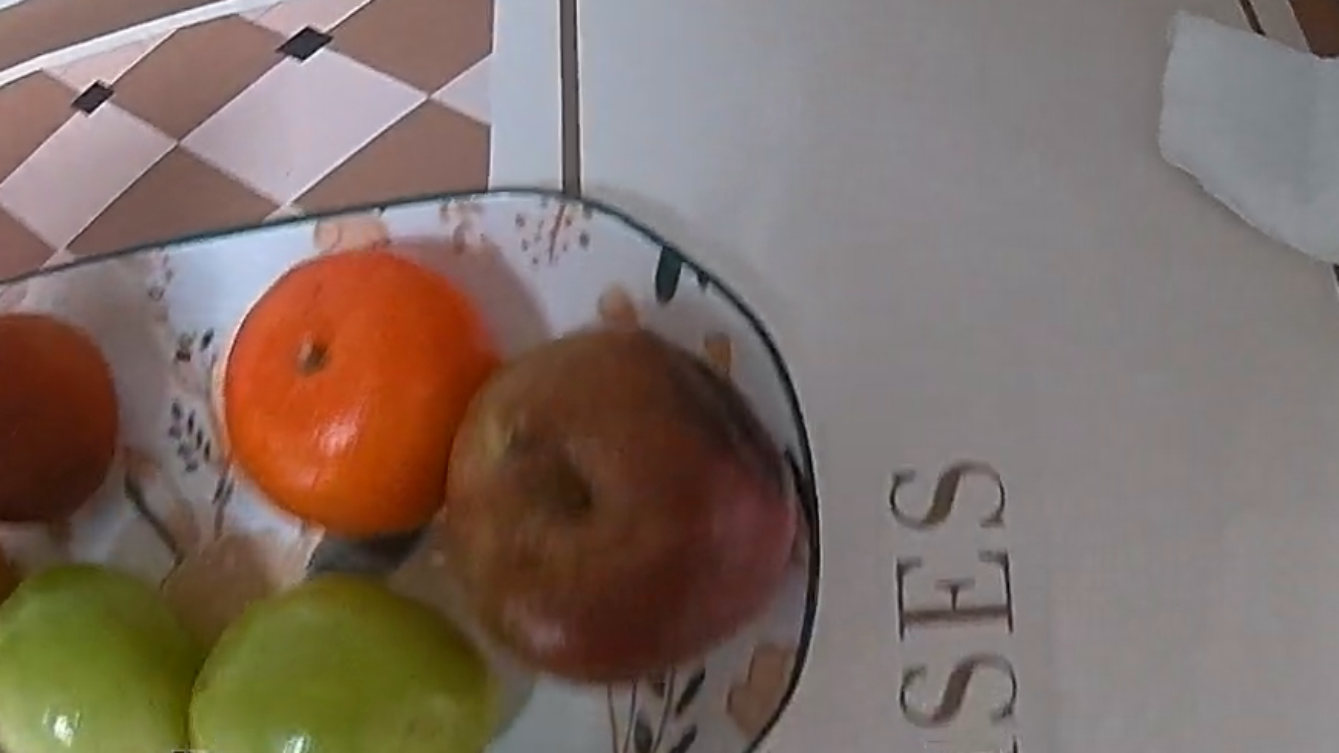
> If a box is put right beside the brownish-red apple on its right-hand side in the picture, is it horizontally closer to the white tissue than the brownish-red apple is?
Yes
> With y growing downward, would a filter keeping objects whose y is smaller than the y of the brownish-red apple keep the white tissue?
Yes
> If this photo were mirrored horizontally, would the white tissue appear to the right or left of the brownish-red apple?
Left
